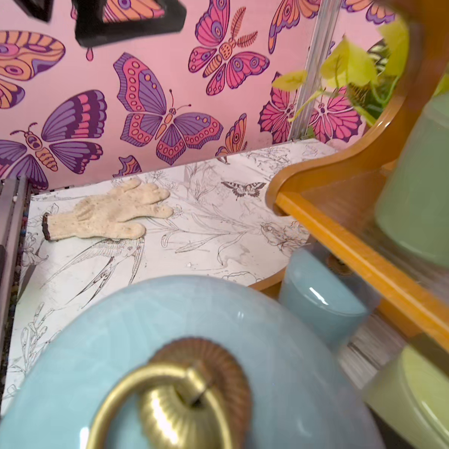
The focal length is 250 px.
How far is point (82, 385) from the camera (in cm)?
5.5
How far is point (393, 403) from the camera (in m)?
0.167
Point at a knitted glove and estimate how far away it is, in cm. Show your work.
Pixel: (106, 213)
Edges: (59, 240), (170, 193)
Apparent size = sqrt((170 - 59)^2 + (240 - 193)^2) = 121 px
Physical size ≈ 20.5 cm
Depth = focal length * physical size / apparent size = 250 * 20.5 / 121 = 42.4 cm
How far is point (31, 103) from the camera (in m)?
0.479
